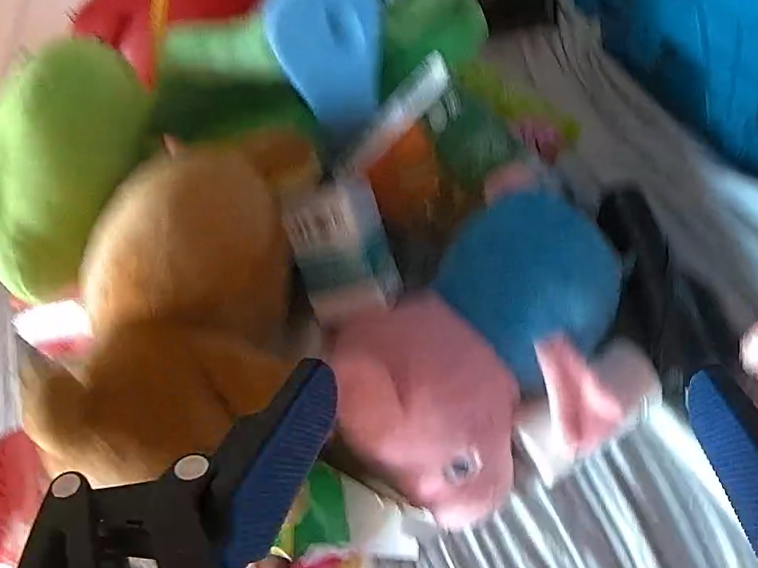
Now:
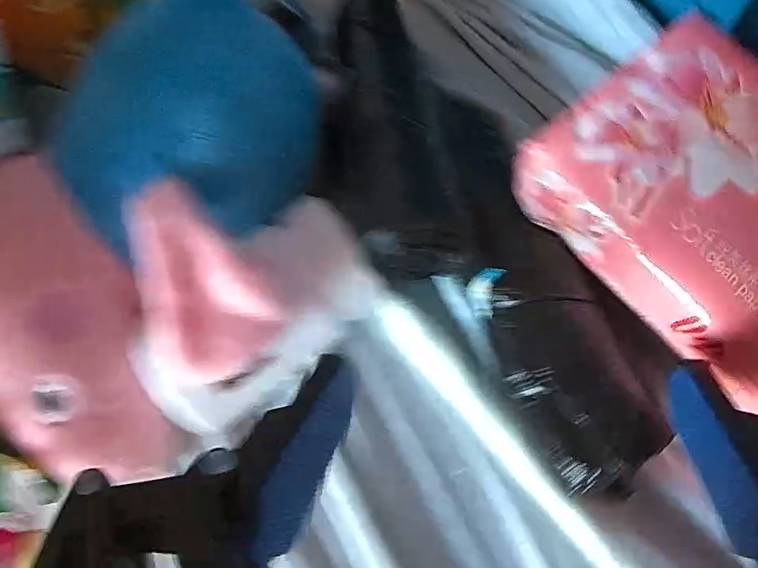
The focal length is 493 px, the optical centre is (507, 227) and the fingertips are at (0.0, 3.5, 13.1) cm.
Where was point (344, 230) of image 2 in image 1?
[650, 366]
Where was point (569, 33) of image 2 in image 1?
[753, 224]
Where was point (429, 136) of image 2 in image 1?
[692, 311]
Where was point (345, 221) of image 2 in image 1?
[650, 361]
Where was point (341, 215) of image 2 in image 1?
[648, 357]
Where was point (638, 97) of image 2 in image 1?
out of view
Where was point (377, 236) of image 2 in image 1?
[674, 373]
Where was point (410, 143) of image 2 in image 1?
[680, 314]
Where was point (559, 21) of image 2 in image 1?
[746, 214]
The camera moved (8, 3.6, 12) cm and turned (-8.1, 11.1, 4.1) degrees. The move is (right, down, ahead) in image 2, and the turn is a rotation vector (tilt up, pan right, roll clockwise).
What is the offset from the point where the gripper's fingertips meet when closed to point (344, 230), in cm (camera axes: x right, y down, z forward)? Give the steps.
Match in image 1: (650, 366)
Lens distortion: too large to triangulate
Depth ≈ 15.1 cm
Right of the camera ≈ -5.2 cm
Down from the camera ≈ 0.1 cm
Offset = (right, down, depth) - fingertips = (-5.2, 0.1, 15.1) - (0.0, 3.5, 13.1) = (-5.2, -3.4, 2.0) cm
Between the fingers? no
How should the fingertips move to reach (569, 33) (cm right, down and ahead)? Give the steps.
Match in image 1: (753, 224)
Lens distortion: too large to triangulate
Depth ≈ 23.4 cm
Right of the camera ≈ 3.2 cm
Down from the camera ≈ -9.8 cm
Offset = (right, down, depth) - fingertips = (3.2, -9.8, 23.4) - (0.0, 3.5, 13.1) = (3.2, -13.3, 10.3) cm
Between the fingers? no
